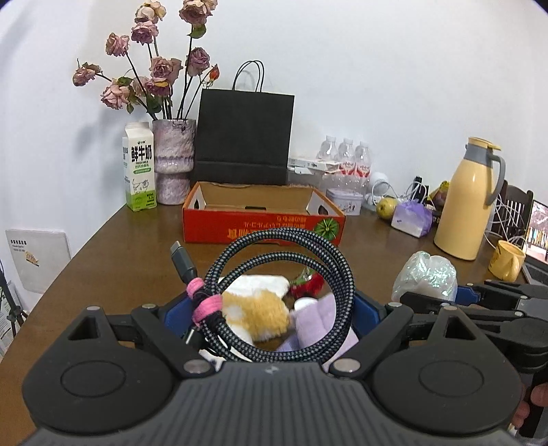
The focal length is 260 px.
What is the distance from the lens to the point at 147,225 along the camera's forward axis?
547mm

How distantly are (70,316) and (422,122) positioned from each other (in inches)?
45.46

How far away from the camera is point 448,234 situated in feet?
1.803

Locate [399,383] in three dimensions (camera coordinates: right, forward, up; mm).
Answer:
(31, 48, -38)

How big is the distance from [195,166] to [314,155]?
1.267 feet

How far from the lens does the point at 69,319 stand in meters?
0.247

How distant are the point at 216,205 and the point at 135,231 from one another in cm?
24.6

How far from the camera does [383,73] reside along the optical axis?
28.26 inches

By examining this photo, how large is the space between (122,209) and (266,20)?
72.0cm

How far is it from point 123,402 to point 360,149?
88.3cm

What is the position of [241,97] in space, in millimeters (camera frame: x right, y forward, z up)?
(-80, 611, 346)

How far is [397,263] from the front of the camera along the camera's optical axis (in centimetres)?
49.2

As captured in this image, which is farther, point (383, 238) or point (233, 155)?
point (233, 155)

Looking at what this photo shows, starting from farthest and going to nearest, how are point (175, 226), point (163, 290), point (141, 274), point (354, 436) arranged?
point (175, 226), point (141, 274), point (163, 290), point (354, 436)

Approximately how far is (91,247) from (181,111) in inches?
15.67

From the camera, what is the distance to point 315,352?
113 millimetres

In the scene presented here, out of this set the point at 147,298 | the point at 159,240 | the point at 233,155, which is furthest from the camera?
the point at 233,155

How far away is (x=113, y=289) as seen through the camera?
1.069ft

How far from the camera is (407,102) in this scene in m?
0.768

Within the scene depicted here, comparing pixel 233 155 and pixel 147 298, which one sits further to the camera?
pixel 233 155

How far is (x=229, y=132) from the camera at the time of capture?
641 millimetres

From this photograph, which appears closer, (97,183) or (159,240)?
(159,240)

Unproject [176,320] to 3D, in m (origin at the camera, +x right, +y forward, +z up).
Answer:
(-0.046, 0.111, -0.044)
